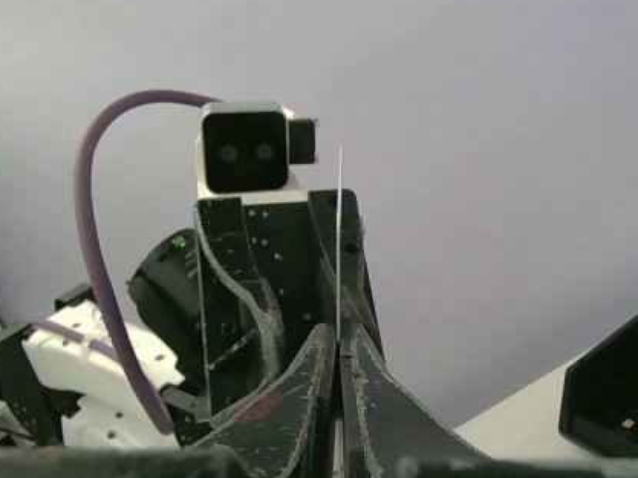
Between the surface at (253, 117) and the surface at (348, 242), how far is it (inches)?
3.4 in.
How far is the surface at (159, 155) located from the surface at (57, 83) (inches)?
5.8 in.
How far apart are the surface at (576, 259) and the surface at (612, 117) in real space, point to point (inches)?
7.6 in.
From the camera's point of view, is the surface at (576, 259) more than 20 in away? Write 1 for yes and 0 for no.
1
